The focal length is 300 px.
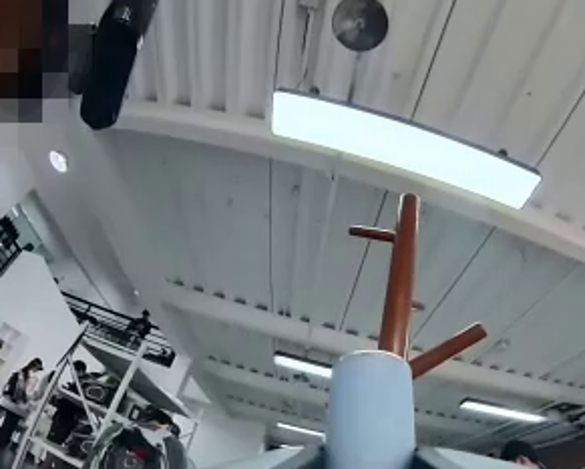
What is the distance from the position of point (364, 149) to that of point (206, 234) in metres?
1.77

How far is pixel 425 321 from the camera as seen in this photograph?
8.284 feet

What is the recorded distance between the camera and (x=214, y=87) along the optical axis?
5.907 feet

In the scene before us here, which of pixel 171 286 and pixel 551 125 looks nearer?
pixel 551 125

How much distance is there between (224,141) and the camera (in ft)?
5.73

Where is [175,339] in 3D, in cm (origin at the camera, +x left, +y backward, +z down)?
(155.4, -382.0, 129.0)

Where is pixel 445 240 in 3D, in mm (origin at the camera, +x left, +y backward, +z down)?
(-1027, -1901, 14)

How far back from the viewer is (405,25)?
1248 mm

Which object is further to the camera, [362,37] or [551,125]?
[551,125]

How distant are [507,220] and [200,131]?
5.832 feet

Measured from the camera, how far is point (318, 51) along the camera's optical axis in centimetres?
146.5

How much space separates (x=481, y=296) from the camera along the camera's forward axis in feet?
6.88

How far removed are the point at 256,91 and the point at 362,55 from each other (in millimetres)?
703

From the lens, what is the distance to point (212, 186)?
2.30m

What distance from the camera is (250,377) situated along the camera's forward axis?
418.5 centimetres

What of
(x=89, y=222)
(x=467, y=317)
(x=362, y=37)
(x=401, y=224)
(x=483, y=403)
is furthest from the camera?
(x=89, y=222)

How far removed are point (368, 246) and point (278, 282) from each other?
39.67 inches
